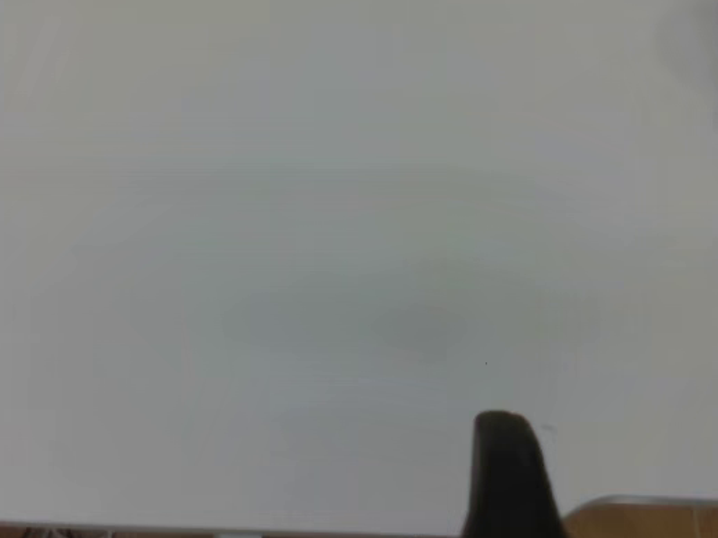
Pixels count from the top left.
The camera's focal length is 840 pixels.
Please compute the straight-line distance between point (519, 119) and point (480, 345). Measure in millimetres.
162
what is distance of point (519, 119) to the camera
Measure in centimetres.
55.3
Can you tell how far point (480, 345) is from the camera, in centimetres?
48.2
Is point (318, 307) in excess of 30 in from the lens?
No
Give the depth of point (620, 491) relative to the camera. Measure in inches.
17.5
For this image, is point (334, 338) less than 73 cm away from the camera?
Yes
